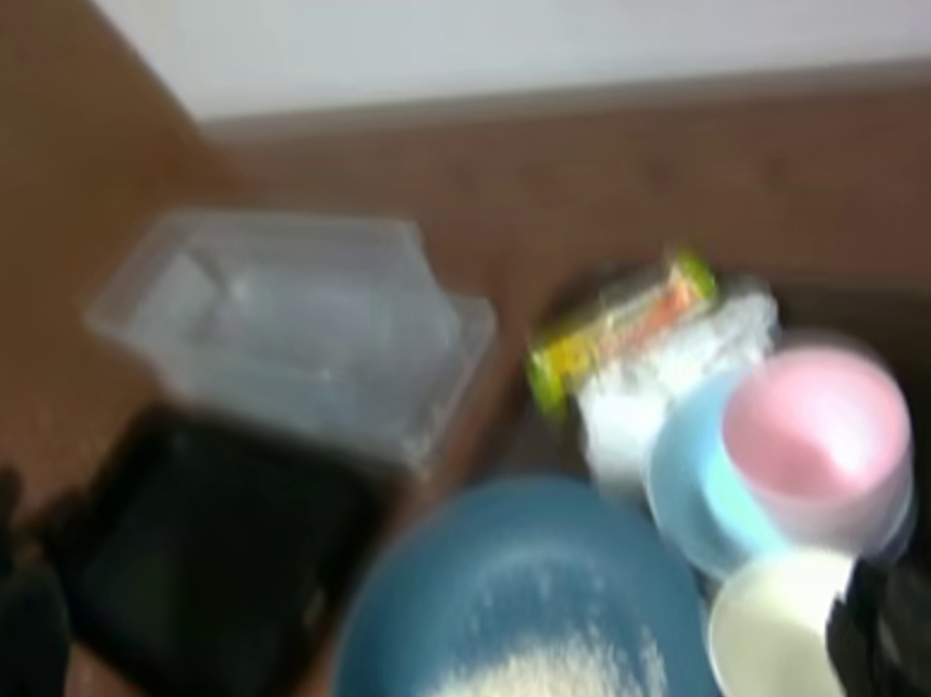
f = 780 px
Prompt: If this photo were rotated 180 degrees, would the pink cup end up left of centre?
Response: yes

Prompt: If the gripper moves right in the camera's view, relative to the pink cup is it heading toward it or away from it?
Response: toward it

